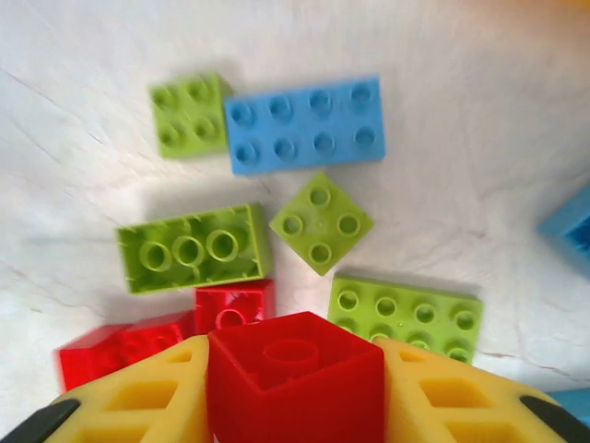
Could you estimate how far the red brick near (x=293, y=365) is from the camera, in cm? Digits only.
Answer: 7.2
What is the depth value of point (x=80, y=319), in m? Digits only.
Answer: 0.195
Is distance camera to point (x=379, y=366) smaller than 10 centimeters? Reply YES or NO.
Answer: YES
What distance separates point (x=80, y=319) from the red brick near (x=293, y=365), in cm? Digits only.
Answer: 17.0
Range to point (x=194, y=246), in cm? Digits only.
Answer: 16.3
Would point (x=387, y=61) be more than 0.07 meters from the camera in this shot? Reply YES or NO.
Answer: YES
